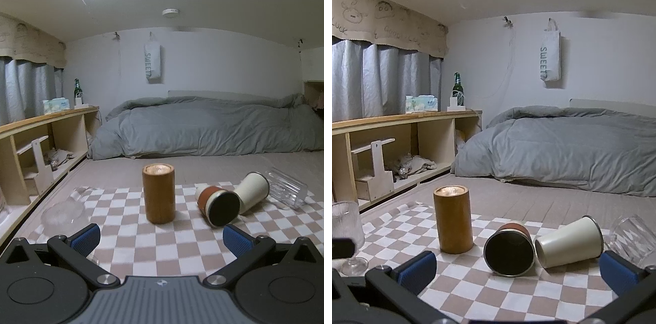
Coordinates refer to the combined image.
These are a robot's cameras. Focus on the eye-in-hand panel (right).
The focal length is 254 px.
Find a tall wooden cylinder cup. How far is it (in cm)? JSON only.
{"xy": [452, 219], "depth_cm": 46.1}
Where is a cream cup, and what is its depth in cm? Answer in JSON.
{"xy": [569, 246], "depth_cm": 42.2}
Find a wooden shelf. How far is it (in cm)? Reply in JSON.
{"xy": [344, 144], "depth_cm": 66.0}
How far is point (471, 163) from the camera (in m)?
1.214
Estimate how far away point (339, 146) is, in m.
0.664
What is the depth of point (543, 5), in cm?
120.5
